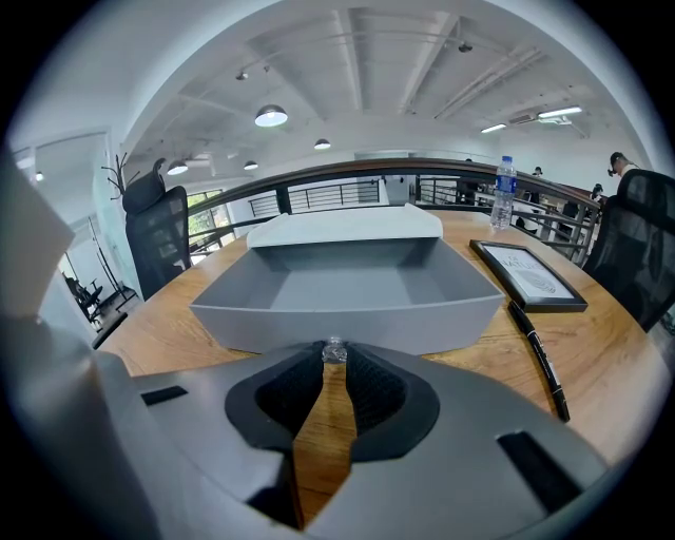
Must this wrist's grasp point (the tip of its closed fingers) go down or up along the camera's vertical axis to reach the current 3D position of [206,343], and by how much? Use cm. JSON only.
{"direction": "down", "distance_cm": 3.5}

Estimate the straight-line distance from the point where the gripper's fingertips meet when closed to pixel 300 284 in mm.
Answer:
116

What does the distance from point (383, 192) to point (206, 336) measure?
17.988 ft

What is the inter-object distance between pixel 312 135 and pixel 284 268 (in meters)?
6.273

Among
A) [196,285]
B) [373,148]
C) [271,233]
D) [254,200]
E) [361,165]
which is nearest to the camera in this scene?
[271,233]

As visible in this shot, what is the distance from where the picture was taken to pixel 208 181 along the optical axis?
152.62 inches

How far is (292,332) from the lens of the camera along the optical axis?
11.7 centimetres

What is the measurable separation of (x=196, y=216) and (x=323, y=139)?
512.7cm

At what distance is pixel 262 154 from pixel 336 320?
704.0cm

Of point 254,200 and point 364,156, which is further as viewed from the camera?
point 254,200

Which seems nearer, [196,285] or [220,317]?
[220,317]

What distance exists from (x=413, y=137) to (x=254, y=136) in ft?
17.441

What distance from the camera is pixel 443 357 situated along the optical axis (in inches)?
4.62

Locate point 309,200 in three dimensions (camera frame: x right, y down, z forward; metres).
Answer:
(-1.157, -2.639, 6.099)

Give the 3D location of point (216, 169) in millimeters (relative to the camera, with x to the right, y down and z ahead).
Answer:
(-3720, -2963, 3688)

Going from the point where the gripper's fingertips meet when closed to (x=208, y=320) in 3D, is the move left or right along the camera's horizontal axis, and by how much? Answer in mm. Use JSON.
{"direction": "left", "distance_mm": 114}

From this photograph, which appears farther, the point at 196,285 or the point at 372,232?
the point at 196,285

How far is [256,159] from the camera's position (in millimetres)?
4988

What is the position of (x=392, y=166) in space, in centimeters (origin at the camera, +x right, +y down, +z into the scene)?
(25.4, -46.2, 64.0)

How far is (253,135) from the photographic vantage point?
12.856 feet

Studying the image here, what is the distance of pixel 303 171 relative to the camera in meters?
0.723

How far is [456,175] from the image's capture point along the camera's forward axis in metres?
0.607

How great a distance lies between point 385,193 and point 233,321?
5253mm

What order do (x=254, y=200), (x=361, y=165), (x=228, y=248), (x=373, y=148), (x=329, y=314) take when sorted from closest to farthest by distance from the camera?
(x=329, y=314), (x=228, y=248), (x=361, y=165), (x=373, y=148), (x=254, y=200)

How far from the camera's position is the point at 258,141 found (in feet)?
14.402

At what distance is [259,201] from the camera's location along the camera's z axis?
20.304 feet

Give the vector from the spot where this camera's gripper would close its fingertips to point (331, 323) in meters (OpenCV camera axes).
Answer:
(0.002, -0.011, 0.005)
